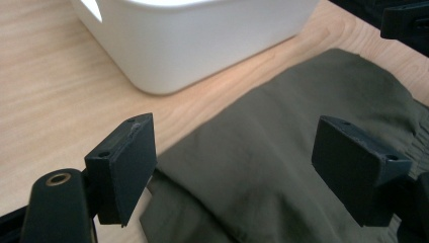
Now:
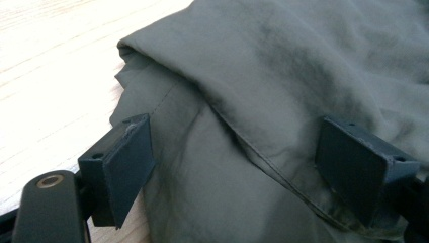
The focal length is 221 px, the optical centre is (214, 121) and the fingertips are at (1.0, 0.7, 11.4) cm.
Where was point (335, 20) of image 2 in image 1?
[295, 131]
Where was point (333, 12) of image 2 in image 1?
[293, 126]
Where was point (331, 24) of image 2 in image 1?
[292, 134]
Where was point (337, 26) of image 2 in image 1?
[296, 134]
